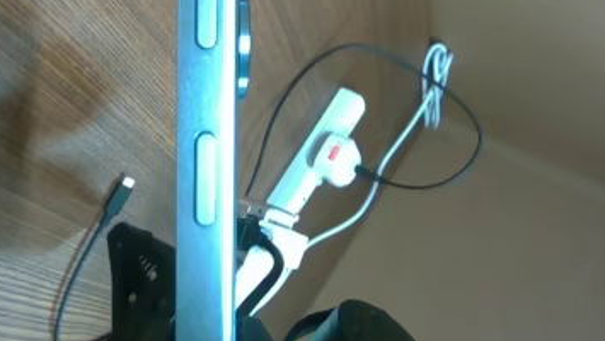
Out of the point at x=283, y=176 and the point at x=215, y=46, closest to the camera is the point at x=215, y=46.
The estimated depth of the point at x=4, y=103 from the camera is 27.8 cm.
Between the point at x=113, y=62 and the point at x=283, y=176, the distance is 32.4 cm.
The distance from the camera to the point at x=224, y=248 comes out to 7.3 cm.
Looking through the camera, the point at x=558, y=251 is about 95.4 cm away.
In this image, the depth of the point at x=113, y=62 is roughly 33.4 cm.
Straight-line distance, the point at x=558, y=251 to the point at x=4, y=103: 89.2 cm.
